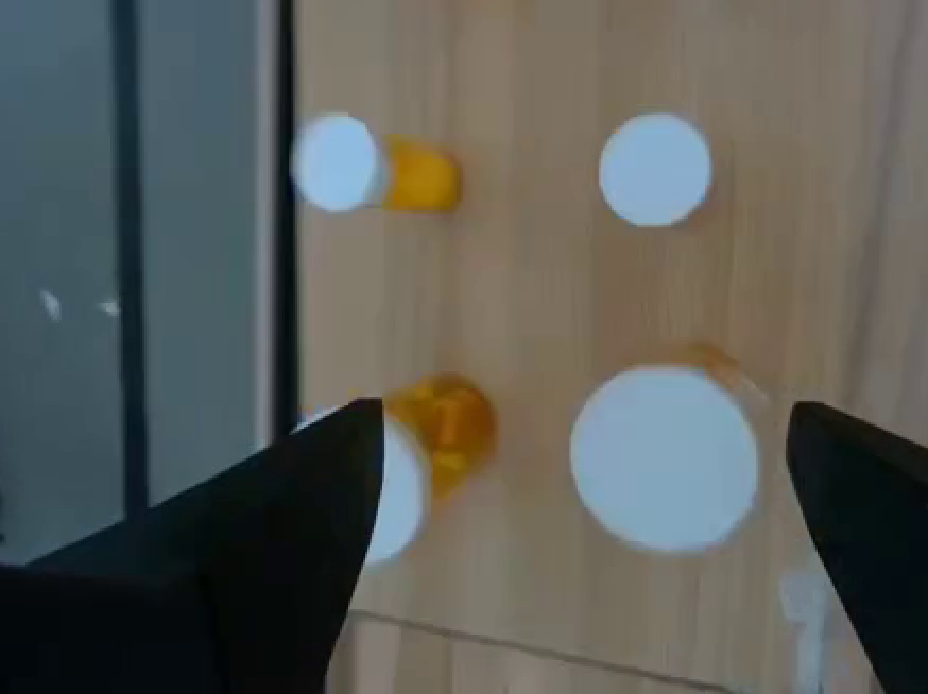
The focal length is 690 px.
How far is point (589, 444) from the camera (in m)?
0.159
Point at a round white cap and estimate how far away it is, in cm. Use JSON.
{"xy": [338, 164], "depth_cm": 17.3}
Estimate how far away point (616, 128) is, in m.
0.219
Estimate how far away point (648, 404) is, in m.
0.154
